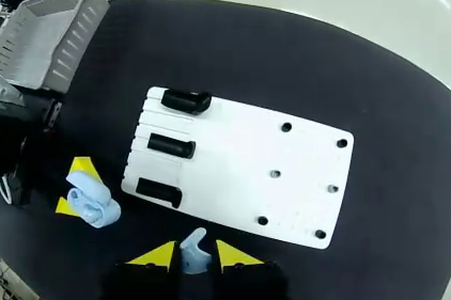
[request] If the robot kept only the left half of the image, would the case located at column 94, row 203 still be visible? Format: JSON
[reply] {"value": "yes"}
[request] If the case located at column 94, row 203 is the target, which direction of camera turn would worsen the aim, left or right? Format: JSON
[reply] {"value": "right"}
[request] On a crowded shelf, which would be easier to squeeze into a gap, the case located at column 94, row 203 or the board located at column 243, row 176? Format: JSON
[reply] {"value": "the case"}
